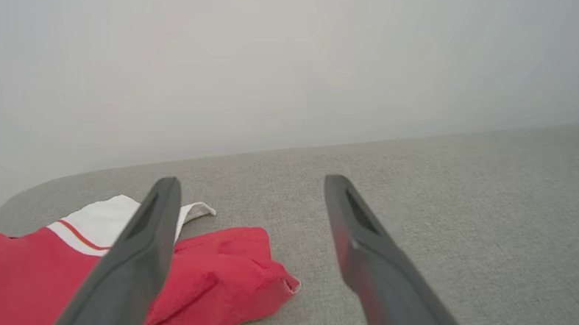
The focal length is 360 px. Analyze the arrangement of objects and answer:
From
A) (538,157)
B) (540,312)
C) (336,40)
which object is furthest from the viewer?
(336,40)

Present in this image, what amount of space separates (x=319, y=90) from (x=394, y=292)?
508 mm

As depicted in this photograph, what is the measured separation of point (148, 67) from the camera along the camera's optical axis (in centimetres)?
49.7

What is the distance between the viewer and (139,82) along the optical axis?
1.668 feet

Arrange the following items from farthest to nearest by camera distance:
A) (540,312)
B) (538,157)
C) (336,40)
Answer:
1. (336,40)
2. (538,157)
3. (540,312)

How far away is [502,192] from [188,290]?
26.0cm

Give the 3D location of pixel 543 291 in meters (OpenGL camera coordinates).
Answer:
(0.155, -0.079, -0.238)

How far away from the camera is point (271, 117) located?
0.574 metres

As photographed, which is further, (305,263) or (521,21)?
(521,21)

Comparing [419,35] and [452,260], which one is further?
[419,35]

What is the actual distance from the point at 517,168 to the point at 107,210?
361mm

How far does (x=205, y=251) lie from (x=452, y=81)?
1.696 ft

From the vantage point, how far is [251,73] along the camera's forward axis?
52.7 centimetres

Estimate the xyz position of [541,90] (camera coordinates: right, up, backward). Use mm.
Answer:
(434, 126, -642)

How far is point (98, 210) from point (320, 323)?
19.2 centimetres

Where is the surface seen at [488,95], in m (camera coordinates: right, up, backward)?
(0.335, 0.115, -0.626)

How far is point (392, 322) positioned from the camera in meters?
0.072

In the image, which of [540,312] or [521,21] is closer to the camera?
[540,312]

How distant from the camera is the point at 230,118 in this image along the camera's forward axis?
1.849 feet

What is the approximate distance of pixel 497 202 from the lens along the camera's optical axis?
30.4 cm

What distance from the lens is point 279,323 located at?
23.1cm

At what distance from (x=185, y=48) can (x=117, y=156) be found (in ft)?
0.723

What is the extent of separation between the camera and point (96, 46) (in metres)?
0.469
